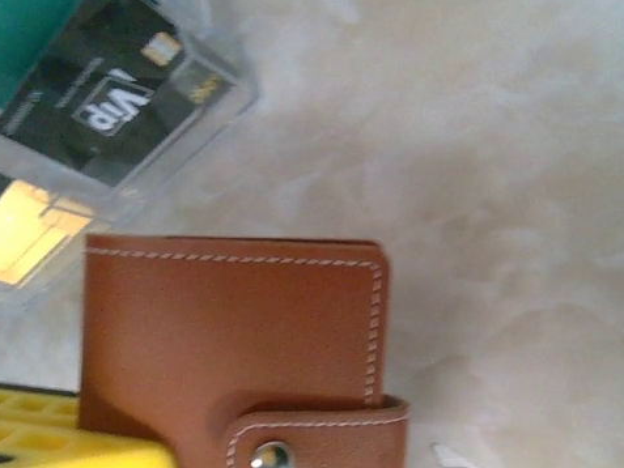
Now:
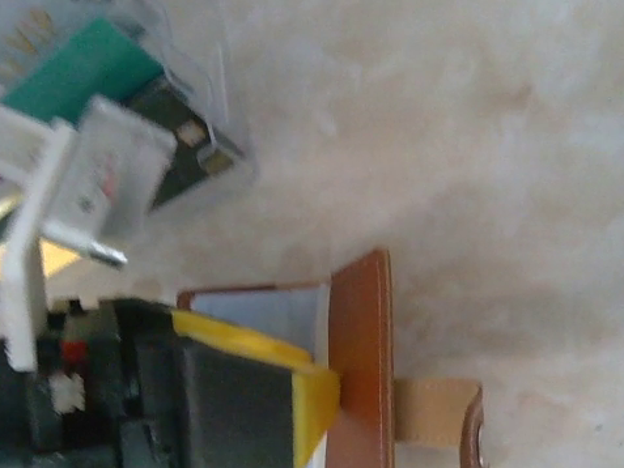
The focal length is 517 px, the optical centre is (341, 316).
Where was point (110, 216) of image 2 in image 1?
moved
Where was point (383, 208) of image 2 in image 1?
[434, 108]
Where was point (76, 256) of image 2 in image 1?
[64, 238]
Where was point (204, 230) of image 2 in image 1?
[201, 182]
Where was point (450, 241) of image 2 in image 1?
[542, 138]
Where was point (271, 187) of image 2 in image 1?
[277, 110]
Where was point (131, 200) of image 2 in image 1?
moved
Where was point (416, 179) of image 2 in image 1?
[480, 56]
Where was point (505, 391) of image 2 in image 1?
out of view
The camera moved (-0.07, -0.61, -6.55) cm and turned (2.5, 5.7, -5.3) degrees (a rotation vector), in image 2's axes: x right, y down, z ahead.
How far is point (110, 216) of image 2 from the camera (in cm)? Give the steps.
Match in image 1: it moved, so can't triangulate
Depth ≈ 14.4 cm
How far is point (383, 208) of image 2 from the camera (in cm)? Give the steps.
Match in image 1: (434, 108)
Lens distortion: small
Corrected for the turn = (434, 108) rotated by (-2.5, -5.7, 5.3) degrees = (398, 143)
Shift in y = 143 - 208 = -65 px
Pixels from centre = 143 - 316 = -173 px
Depth = (focal length · move down - pixels from centre · move ahead) / shift = (517 · (-0.61) - (-173) · (-6.55)) / (-65) = (-315.37 - 1133.15) / (-65) = -1448.52 / (-65) = 22.3 cm
